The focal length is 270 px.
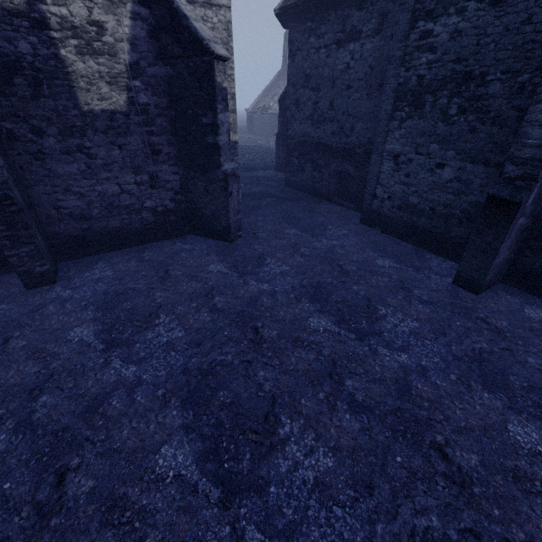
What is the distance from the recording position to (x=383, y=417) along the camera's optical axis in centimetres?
388

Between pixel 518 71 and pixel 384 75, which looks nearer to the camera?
pixel 518 71

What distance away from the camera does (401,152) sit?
8102mm

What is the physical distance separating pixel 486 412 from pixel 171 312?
571 centimetres

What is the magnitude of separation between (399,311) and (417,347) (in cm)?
103

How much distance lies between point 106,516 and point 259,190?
1321 centimetres

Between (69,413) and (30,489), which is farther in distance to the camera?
(69,413)

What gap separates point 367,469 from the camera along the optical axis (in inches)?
131

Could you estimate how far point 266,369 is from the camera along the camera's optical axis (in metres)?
4.57

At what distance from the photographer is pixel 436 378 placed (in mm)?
4430

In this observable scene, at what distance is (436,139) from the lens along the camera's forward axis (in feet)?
23.6

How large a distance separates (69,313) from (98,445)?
3.34m

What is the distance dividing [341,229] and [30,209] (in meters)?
8.94

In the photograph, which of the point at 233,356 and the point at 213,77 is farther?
the point at 213,77

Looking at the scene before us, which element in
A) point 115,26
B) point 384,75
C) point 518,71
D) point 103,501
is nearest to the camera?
point 103,501

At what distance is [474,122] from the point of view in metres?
6.39

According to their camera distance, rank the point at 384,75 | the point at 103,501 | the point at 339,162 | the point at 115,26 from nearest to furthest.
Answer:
the point at 103,501 → the point at 115,26 → the point at 384,75 → the point at 339,162

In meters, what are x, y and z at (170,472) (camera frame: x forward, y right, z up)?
(3.29, -1.22, -2.45)

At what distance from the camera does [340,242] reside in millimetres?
8773

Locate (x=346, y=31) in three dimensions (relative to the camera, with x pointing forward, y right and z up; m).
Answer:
(9.25, 2.59, 8.17)

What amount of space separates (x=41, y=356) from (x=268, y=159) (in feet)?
63.1

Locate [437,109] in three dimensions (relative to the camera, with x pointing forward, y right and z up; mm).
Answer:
(6988, 4291, 4160)

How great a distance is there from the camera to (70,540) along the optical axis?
109 inches
